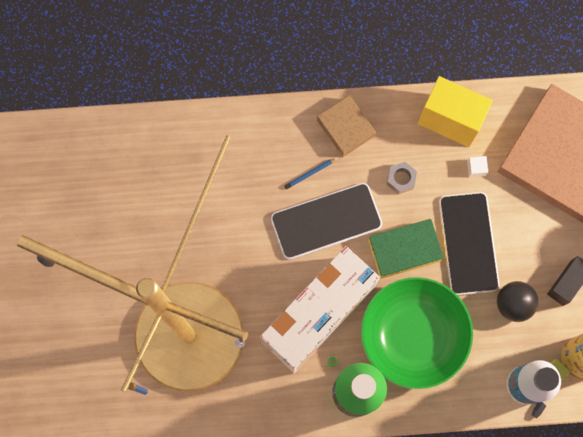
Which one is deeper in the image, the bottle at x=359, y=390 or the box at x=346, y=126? the box
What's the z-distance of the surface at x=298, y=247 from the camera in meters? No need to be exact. 1.6 meters
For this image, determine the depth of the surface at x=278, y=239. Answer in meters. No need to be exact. 1.6 meters
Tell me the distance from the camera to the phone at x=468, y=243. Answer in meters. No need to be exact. 1.6 meters
